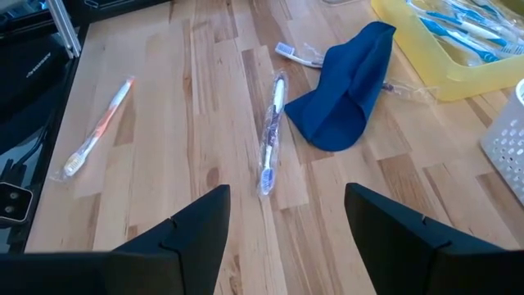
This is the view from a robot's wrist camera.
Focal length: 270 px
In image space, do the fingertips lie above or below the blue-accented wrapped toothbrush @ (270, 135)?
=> Below
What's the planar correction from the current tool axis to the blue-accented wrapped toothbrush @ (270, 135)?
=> Left by 7 millimetres, then down by 51 millimetres
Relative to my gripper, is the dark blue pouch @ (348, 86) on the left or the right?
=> Right
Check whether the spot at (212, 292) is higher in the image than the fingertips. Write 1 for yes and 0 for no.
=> 0
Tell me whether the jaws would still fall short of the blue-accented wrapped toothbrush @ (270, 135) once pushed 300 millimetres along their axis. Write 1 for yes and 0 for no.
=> 0
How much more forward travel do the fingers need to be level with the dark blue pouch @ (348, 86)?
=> 252 millimetres
